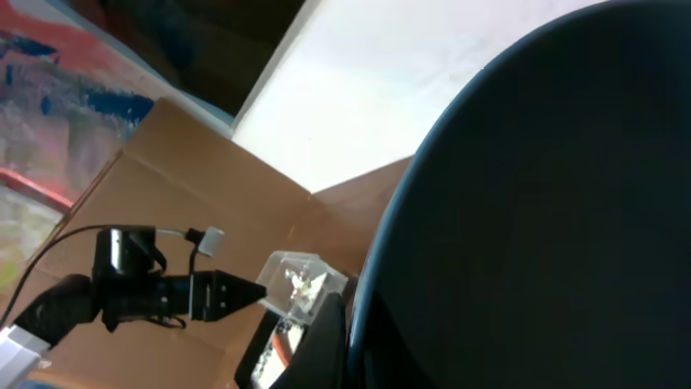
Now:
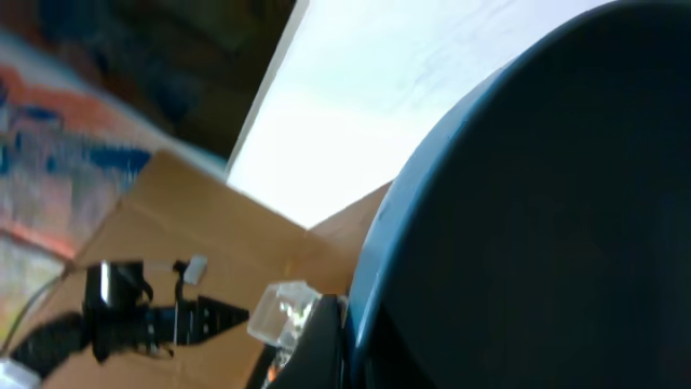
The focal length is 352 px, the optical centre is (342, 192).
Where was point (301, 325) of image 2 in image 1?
[309, 300]
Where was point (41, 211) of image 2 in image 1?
[36, 154]
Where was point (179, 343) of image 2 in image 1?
[195, 317]
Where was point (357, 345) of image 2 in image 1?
on the gripper
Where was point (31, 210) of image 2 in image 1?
[26, 152]
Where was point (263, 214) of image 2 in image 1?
[268, 175]
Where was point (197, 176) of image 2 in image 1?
[201, 130]
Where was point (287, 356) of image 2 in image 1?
[293, 326]
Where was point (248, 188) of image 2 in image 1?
[254, 148]
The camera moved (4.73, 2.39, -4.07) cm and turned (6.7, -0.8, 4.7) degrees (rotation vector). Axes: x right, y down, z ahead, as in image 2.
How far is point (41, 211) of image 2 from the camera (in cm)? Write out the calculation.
Match in image 1: (36, 154)
Lens distortion: small
Without the rotation = (36, 154) rotated by (-6.7, 0.8, -4.7) degrees = (45, 220)
Parallax in y = 220 − 211 = 9 px, too small to triangulate
Estimated depth ≈ 111.7 cm
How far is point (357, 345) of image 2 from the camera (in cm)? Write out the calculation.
Match in image 1: it moves with the camera, so can't triangulate
Estimated depth ≈ 6.6 cm
